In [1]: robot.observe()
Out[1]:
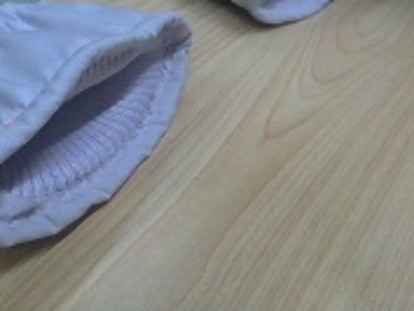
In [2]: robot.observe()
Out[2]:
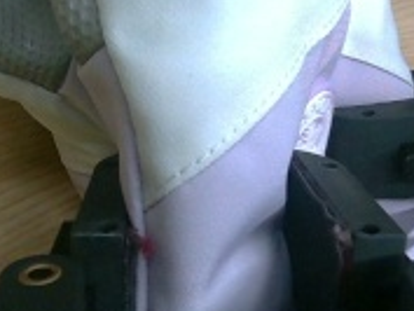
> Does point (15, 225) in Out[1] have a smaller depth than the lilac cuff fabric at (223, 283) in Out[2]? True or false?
False
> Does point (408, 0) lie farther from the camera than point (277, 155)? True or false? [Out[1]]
True
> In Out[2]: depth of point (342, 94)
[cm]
11 centimetres
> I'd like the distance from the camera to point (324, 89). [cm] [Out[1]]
22 centimetres
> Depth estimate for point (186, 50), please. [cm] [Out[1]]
20 centimetres
